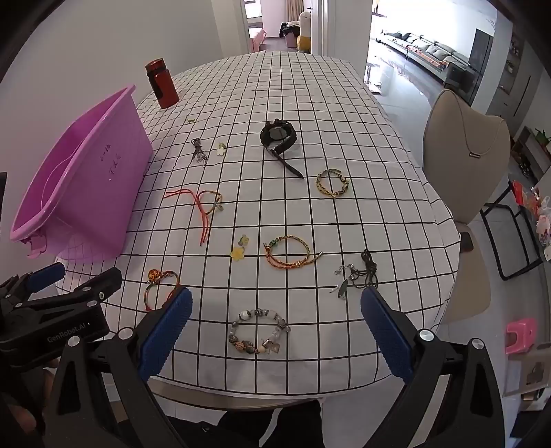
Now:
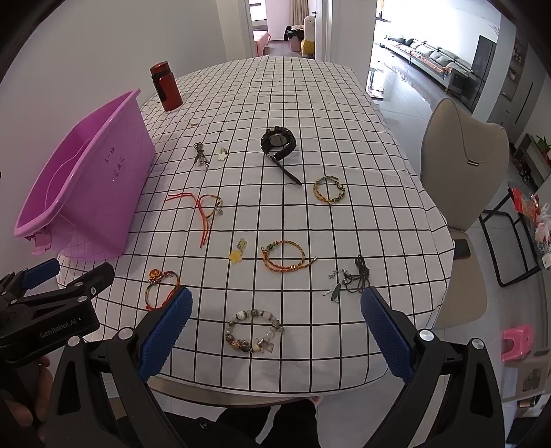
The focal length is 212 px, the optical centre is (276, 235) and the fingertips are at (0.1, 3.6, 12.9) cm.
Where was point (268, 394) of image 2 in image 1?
[275, 396]
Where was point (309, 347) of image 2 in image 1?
[316, 347]
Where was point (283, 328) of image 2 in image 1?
[289, 328]
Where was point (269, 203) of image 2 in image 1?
[270, 198]
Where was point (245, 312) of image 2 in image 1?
[248, 312]
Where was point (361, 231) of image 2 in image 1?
[367, 225]
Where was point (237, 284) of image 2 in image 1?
[240, 283]
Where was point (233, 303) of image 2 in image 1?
[236, 302]
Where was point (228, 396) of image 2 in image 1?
[234, 400]
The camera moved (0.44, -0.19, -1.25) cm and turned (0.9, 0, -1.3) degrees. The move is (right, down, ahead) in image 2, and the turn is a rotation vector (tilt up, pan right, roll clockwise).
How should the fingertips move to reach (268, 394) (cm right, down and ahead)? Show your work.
Match in image 1: (275, 396)
Lens distortion: too large to triangulate
Depth by eye ~ 21.5 cm
Right of the camera ~ -1.0 cm
Down from the camera ~ 20.3 cm
Offset = (right, down, depth) - fingertips = (-1.0, 20.3, 21.5) - (0.1, 3.6, 12.9) = (-1.1, 16.7, 8.6) cm
Between the fingers? no
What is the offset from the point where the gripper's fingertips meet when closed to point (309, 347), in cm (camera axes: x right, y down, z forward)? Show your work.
Match in image 1: (316, 347)
Lens distortion: too large to triangulate
Depth by eye ~ 24.2 cm
Right of the camera ~ 4.2 cm
Down from the camera ~ 14.4 cm
Offset = (right, down, depth) - fingertips = (4.2, 14.4, 24.2) - (0.1, 3.6, 12.9) = (4.1, 10.8, 11.3) cm
Between the fingers? no
